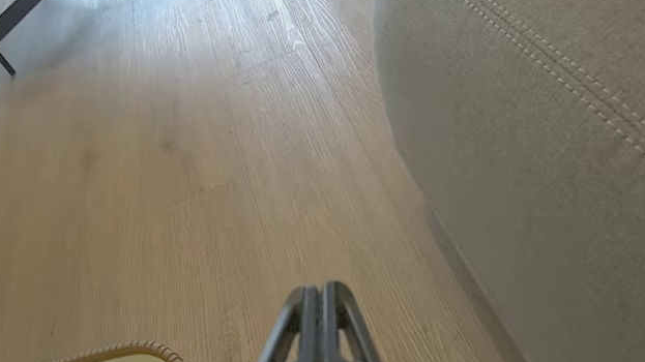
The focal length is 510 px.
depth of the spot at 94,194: 0.882 m
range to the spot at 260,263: 0.674 m
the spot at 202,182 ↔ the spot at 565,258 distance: 0.648 m
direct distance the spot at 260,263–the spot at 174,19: 0.834 m
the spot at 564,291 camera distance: 0.267 m
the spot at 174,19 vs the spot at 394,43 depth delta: 0.848 m
